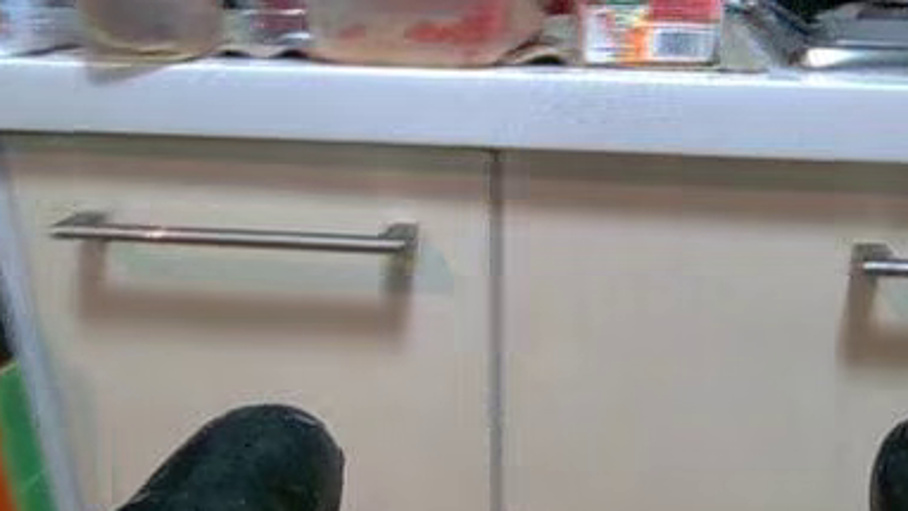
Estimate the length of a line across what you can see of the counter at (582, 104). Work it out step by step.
True size ≈ 4.0 cm
Opposite edges: (581, 150), (584, 69)
Size in the image = sqrt((584 - 581)^2 + (150 - 69)^2) = 81 px
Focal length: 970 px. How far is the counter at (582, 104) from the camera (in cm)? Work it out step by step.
Distance = focal length * true size / size in the image = 970 * 4.0 / 81 = 47.9 cm
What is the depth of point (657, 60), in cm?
49.2
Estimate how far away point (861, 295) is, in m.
0.509
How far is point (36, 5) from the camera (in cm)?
52.5
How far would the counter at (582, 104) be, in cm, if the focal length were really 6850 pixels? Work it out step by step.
Distance = focal length * true size / size in the image = 6850 * 4.0 / 81 = 338.3 cm
